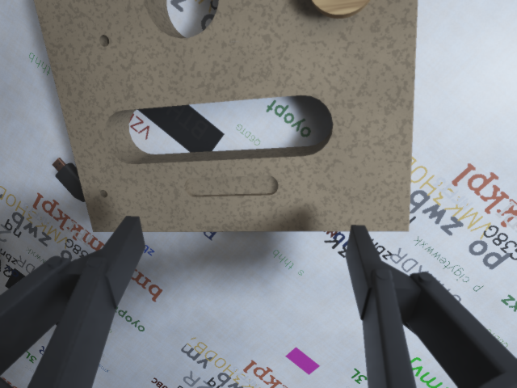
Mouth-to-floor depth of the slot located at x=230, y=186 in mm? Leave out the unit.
3
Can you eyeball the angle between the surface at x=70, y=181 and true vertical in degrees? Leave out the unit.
89
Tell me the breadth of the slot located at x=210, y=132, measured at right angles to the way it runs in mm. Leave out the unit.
30
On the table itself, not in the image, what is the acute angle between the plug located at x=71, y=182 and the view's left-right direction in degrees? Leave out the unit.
50
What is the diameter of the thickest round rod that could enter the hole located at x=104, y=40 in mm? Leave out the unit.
5
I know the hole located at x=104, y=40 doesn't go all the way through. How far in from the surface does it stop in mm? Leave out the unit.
7
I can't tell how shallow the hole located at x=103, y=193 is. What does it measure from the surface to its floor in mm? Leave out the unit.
5
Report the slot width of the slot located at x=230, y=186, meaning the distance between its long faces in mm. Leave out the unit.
11
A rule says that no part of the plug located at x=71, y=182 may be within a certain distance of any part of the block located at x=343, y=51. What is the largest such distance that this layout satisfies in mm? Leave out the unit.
10
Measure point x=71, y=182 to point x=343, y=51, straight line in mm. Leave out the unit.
187
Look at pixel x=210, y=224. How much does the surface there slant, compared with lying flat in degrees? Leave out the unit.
0
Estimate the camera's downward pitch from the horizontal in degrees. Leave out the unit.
68
